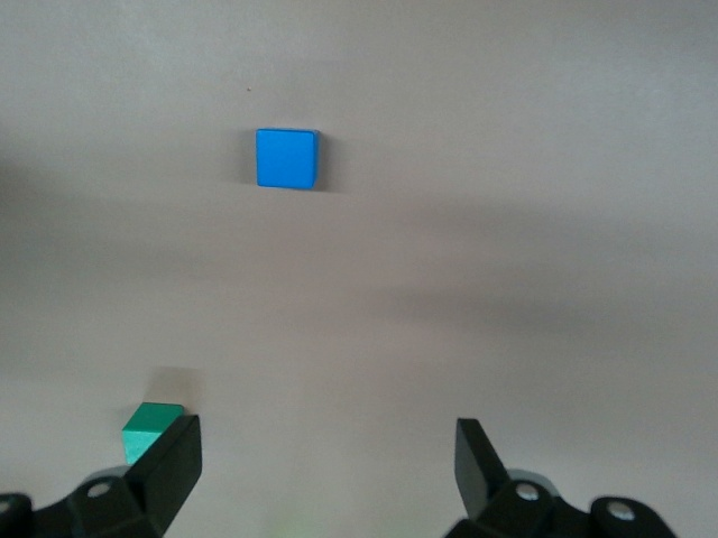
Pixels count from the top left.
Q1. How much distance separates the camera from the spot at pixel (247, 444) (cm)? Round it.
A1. I'd say 55 cm.

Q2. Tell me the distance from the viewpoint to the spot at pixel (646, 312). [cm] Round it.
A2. The camera is 49 cm from the spot at pixel (646, 312).

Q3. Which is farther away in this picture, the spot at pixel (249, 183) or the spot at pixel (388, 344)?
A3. The spot at pixel (388, 344) is further.

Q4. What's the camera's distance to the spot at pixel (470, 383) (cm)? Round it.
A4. Maybe 52 cm.

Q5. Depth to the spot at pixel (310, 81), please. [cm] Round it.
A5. Approximately 40 cm.

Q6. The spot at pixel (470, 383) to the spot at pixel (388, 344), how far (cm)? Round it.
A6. Somewhere around 11 cm.

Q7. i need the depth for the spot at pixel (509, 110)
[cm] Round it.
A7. 41 cm from the camera.

